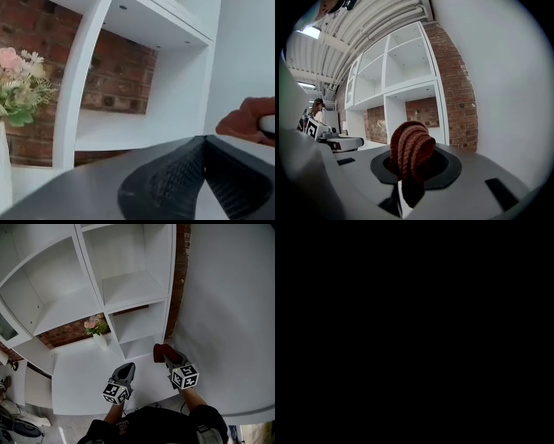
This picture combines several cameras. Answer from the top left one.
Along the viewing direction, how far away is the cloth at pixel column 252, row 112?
Roughly 0.186 meters.
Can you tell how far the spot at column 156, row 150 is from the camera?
Looks like 0.099 meters.
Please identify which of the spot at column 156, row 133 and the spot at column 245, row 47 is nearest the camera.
Going with the spot at column 156, row 133.
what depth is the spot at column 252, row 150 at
Roughly 0.075 meters.
